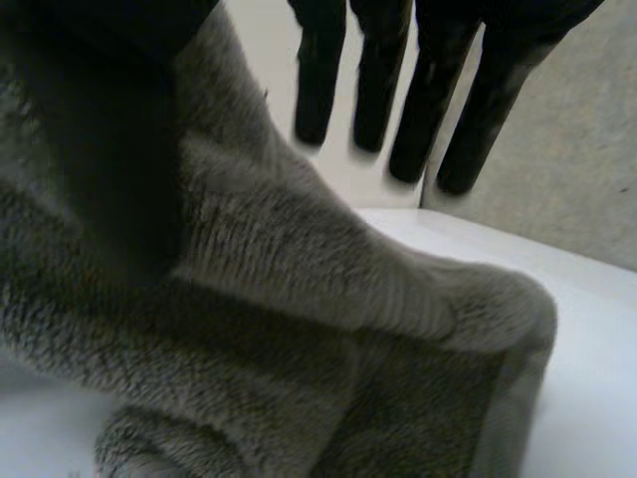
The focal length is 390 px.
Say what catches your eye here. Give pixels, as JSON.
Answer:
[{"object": "towel", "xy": [298, 300]}]

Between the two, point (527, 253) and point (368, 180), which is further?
point (368, 180)

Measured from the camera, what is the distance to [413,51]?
72.5 centimetres

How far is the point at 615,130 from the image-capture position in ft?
1.690

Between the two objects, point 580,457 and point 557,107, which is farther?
point 557,107

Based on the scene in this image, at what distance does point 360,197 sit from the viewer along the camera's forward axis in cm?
75.3

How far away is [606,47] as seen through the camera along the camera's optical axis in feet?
1.713

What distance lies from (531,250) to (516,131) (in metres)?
0.206

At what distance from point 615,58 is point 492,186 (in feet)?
0.796

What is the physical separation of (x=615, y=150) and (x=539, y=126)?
117 mm

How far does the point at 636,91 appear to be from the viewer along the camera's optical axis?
0.494m

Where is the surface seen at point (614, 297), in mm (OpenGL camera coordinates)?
(303, -62, -392)

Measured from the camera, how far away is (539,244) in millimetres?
601

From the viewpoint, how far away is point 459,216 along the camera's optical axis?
74.9 cm

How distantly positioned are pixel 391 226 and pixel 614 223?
30.0 cm

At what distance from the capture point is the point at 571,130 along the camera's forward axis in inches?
22.19

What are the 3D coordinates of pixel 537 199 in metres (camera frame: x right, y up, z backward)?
(0.350, 0.057, -0.611)
